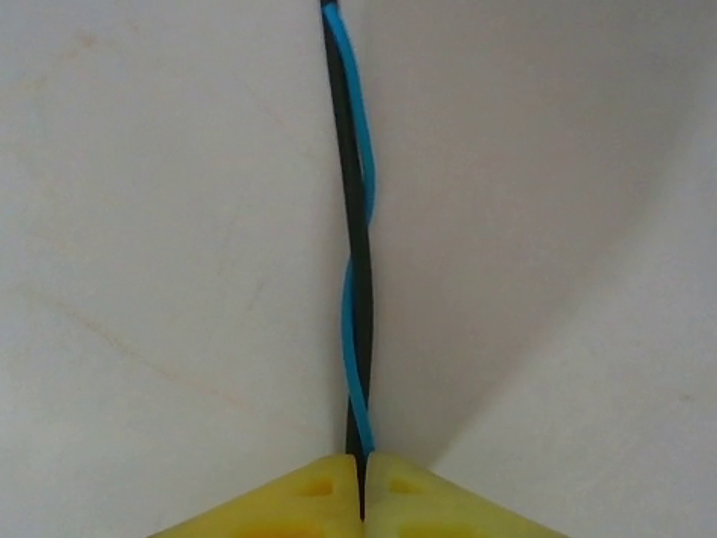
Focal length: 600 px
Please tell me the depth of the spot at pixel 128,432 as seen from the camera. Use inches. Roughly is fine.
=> 4 inches or so.
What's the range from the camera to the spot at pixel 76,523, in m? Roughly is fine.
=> About 0.09 meters from the camera.
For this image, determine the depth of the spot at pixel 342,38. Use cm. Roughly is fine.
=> About 10 centimeters from the camera.
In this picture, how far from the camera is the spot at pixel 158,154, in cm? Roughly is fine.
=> Around 10 centimeters.
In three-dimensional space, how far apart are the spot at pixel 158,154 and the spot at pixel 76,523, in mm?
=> It's about 62 millimeters.
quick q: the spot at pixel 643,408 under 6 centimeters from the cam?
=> no
